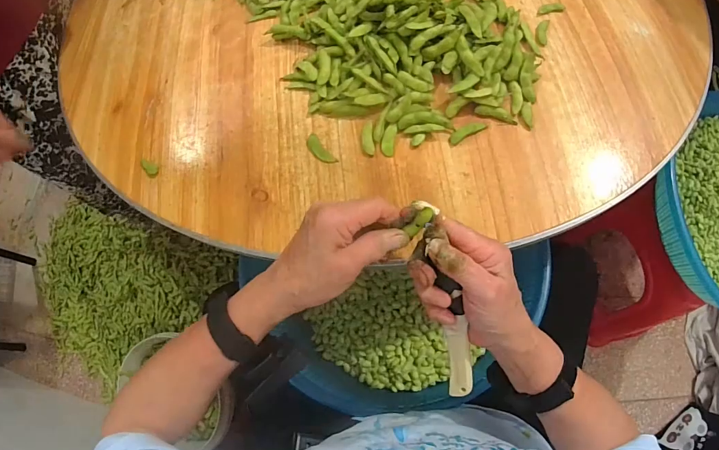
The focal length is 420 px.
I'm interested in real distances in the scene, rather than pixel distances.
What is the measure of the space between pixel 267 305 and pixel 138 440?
6.24 inches

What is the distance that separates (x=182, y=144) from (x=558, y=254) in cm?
54.9

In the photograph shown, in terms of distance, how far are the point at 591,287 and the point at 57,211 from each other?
1.753 meters

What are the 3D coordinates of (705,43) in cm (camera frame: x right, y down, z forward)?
(52.0, -28.4, 43.2)

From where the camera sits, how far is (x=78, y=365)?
1170 mm

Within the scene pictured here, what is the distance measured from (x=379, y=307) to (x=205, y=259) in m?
0.672

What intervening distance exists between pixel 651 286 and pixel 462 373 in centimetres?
58.3

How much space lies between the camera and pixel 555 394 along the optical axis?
327mm

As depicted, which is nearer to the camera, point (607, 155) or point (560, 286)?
point (607, 155)

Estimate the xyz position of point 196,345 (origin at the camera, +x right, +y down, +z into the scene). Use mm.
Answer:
(-134, 97, 317)

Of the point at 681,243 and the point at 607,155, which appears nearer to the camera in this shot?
the point at 607,155

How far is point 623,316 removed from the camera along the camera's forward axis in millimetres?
762

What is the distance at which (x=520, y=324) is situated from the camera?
32.3cm

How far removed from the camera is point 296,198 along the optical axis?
1.425ft

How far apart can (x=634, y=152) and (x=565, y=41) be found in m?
0.163

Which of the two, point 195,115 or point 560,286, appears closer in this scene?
point 195,115

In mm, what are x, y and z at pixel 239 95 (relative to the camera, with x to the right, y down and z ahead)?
(-142, -157, 476)

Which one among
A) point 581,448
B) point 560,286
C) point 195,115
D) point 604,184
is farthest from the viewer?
point 560,286

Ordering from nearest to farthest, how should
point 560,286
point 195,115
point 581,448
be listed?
1. point 581,448
2. point 195,115
3. point 560,286

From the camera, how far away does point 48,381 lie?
117.4 cm

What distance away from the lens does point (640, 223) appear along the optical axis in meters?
0.656

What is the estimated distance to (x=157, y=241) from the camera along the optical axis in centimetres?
116.6

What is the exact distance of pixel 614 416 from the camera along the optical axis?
31.0 centimetres
